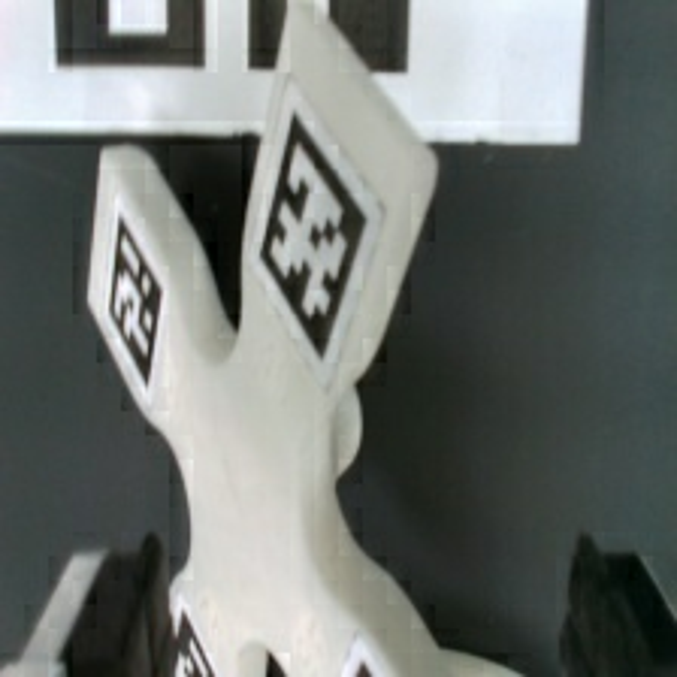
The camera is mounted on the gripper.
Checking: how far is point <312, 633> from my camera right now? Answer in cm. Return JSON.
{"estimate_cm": 10.9}
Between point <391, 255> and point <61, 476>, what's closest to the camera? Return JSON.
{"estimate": "point <391, 255>"}
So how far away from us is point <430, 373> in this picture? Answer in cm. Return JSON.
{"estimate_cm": 15.1}
